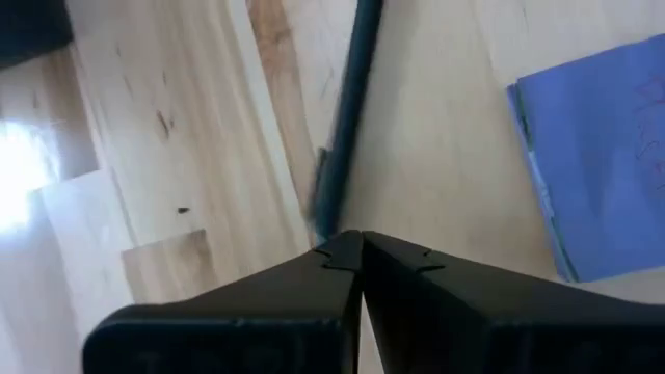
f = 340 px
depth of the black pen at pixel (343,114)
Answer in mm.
137 mm
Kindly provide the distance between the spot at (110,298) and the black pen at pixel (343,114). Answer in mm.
139 mm
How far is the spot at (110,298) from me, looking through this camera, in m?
0.158 m
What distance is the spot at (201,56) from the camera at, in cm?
15.0 cm
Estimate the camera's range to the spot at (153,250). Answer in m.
0.154 m
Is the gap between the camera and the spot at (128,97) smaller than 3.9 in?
no
